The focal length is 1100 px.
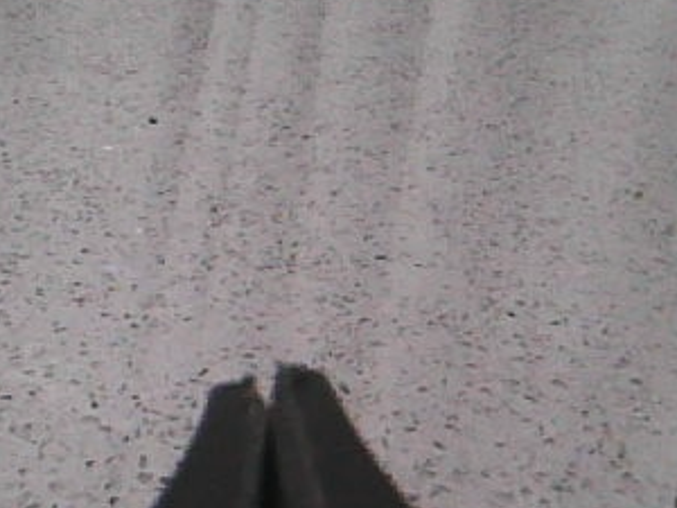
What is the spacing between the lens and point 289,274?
289 millimetres

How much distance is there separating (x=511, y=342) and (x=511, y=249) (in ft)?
0.148

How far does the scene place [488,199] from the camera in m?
0.337

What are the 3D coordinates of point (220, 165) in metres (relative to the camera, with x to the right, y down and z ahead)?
(-0.036, -0.027, 0.336)

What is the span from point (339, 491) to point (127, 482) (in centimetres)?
13.9

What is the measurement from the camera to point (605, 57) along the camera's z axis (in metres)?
0.457

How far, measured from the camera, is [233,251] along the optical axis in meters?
0.295

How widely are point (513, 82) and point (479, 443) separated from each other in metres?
0.211

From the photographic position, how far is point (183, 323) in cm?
26.5

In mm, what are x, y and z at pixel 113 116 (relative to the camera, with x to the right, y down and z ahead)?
(-74, -45, 356)

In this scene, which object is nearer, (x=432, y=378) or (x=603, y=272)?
(x=432, y=378)

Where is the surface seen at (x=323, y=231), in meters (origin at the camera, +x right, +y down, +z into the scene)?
(-0.004, -0.006, 0.310)

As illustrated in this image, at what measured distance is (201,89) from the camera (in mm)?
384

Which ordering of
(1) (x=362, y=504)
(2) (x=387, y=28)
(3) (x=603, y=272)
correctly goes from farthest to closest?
(2) (x=387, y=28), (3) (x=603, y=272), (1) (x=362, y=504)

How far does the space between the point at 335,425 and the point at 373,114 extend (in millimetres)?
288

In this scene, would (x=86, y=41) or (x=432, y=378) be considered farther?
(x=86, y=41)

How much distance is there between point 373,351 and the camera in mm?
265

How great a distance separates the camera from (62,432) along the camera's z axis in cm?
22.8

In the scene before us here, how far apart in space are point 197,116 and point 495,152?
0.099 meters

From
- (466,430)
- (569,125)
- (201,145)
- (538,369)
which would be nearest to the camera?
(466,430)

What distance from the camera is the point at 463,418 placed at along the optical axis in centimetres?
24.8

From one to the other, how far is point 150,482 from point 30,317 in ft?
0.200

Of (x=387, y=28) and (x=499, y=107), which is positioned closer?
(x=499, y=107)
